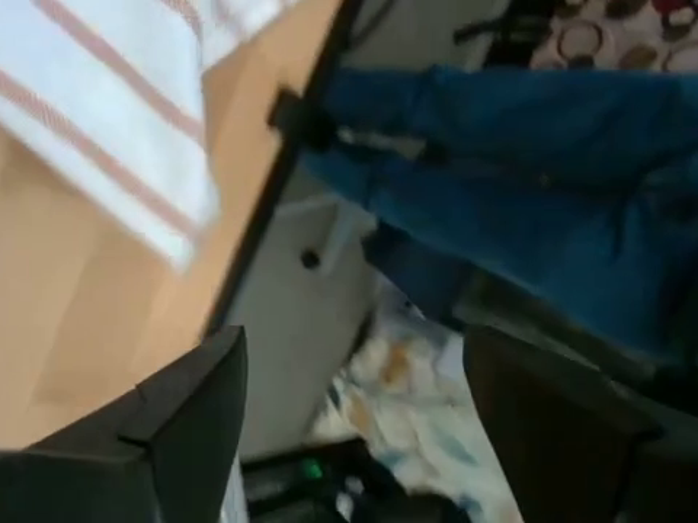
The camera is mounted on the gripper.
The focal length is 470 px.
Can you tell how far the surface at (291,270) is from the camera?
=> 154.9 cm
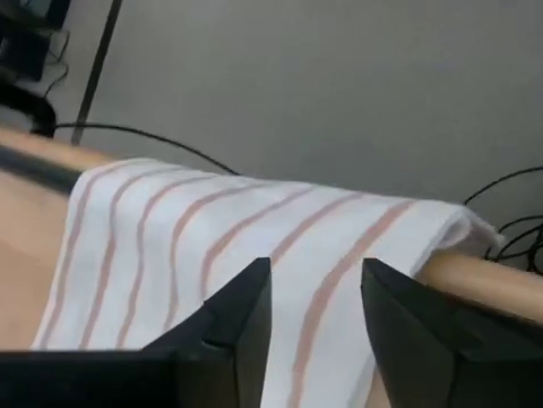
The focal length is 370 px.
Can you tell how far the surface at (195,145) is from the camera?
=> 130.7 cm
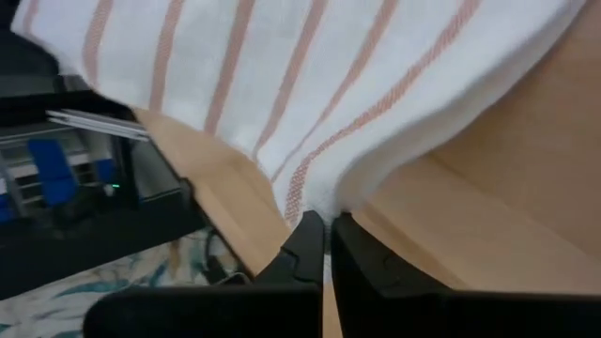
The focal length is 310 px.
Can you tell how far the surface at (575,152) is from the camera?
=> 10.1 cm
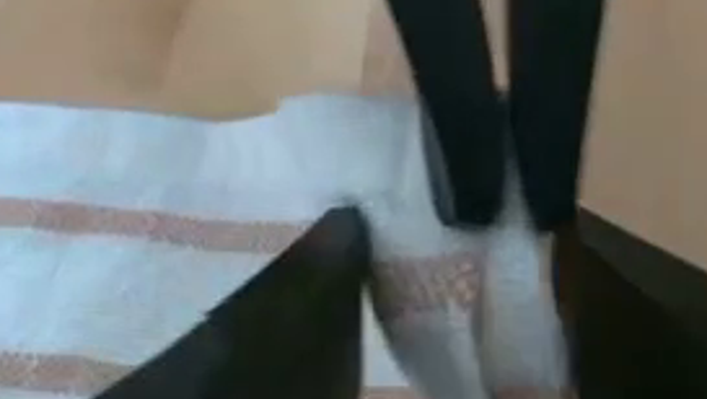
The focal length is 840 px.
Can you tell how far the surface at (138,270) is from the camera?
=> 16.7 cm
